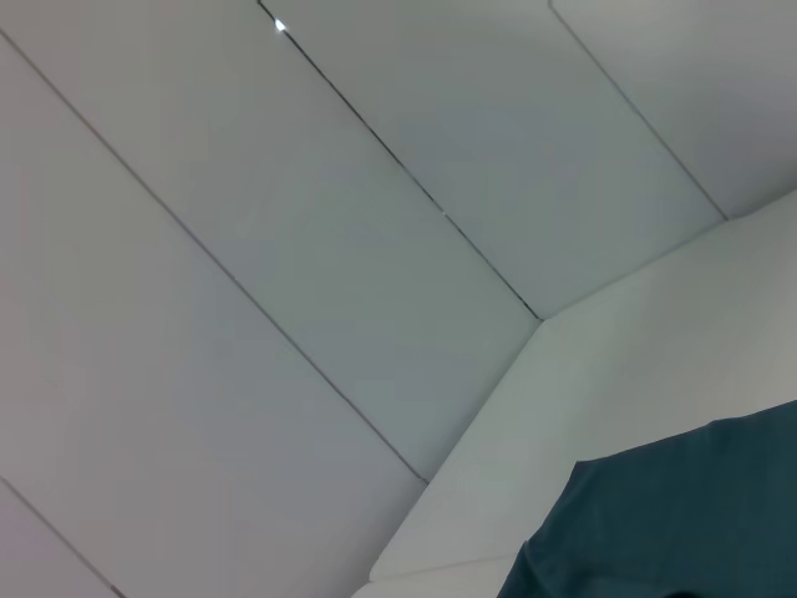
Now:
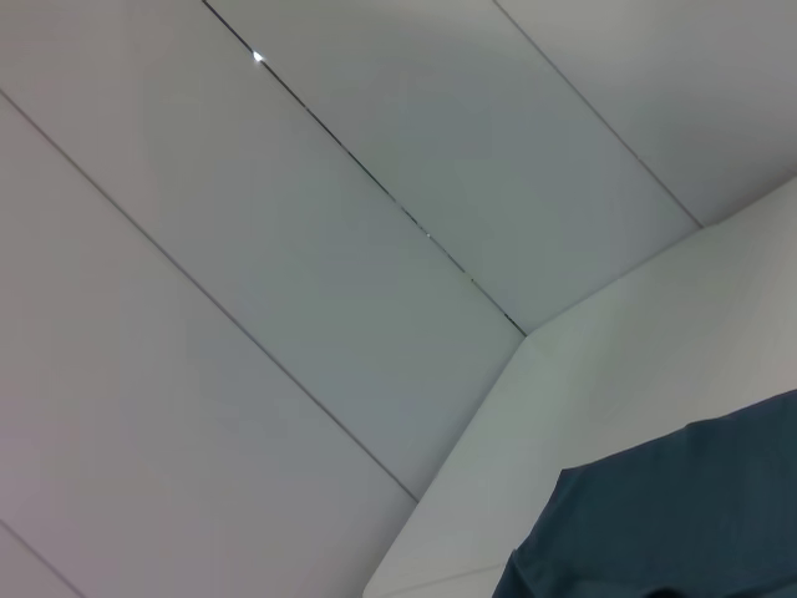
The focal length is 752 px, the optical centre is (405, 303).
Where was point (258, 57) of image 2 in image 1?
[280, 26]
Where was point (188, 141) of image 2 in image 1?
[208, 112]
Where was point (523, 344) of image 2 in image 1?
[538, 331]
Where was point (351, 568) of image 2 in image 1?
[358, 549]
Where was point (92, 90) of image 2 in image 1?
[113, 56]
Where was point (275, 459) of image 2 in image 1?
[285, 437]
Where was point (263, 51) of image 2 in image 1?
[286, 20]
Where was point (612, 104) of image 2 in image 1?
[642, 89]
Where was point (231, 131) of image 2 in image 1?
[251, 104]
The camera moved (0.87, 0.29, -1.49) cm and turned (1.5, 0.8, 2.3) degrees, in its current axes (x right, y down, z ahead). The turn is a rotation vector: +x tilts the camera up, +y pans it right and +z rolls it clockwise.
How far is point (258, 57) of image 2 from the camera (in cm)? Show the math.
Match in image 1: (280, 26)
Lens distortion: small
With the camera's turn undone = (280, 26) rotated by (-1.5, -0.8, -2.3) degrees = (260, 53)
Shift in y = 53 - 57 = -4 px, too small to triangulate
Depth by eye ≈ 129.5 cm
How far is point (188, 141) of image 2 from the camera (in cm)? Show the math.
Match in image 1: (208, 112)
Lens distortion: small
With the camera's turn undone = (208, 112) rotated by (-1.5, -0.8, -2.3) degrees = (191, 140)
Shift in x = 191 - 188 = 3 px, too small to triangulate
Depth by eye ≈ 123.9 cm
